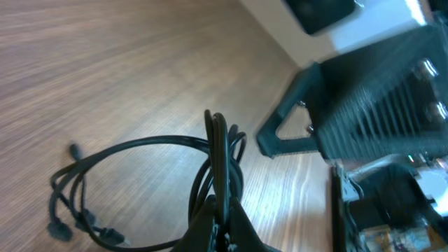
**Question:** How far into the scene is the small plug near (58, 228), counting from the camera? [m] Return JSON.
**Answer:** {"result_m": 0.191}

